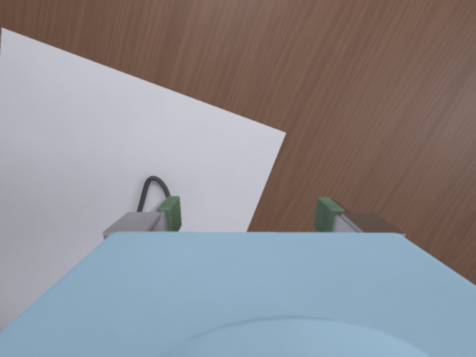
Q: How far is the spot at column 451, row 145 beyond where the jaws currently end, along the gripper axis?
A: around 10.6 centimeters
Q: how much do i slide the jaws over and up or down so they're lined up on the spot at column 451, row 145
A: right 26.3 centimeters and up 4.1 centimeters
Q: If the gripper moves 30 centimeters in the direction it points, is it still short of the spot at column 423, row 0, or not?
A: no
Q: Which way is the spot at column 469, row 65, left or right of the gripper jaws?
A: right
